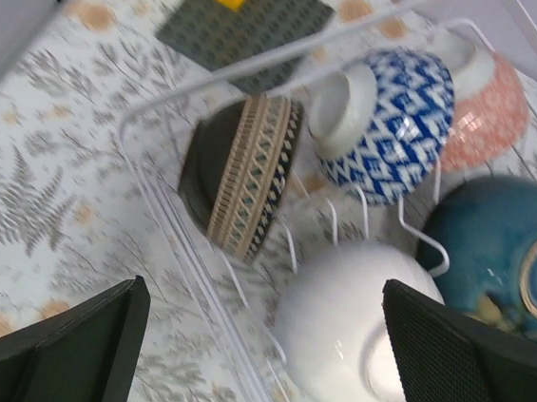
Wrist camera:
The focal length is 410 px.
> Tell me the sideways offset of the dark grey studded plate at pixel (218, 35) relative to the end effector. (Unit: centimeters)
Left by 4.6 centimeters
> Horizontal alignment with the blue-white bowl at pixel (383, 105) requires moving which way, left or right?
Right
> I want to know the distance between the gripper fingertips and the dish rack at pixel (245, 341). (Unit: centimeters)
Approximately 19.5 centimeters
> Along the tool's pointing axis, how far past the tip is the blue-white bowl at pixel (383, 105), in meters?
Approximately 0.144 meters
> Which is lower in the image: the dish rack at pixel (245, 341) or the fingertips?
The dish rack at pixel (245, 341)
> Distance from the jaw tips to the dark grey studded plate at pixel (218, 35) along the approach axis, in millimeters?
Approximately 307 millimeters
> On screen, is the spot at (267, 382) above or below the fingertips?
Below
